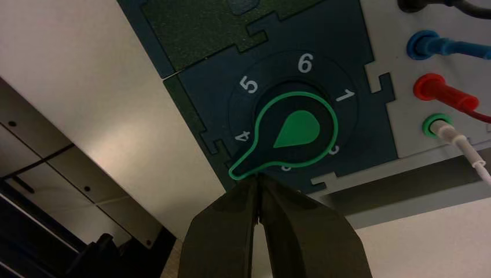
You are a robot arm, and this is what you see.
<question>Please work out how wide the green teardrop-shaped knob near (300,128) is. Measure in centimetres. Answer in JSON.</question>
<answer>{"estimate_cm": 1.9}</answer>
